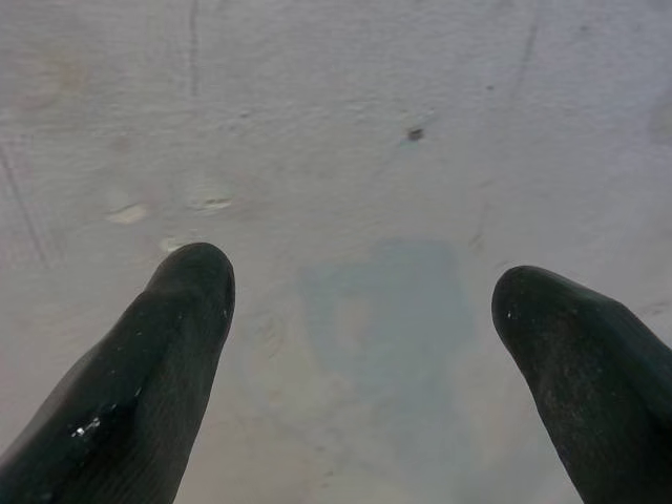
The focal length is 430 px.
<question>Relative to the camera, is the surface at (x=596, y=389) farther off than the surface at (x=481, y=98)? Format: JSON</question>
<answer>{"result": false}</answer>
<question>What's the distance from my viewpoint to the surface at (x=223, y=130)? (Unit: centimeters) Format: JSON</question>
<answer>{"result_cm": 22.3}</answer>
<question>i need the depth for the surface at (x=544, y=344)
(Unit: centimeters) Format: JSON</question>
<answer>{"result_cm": 8.3}</answer>
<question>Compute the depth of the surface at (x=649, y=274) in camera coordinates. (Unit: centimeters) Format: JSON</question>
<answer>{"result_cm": 32.3}</answer>
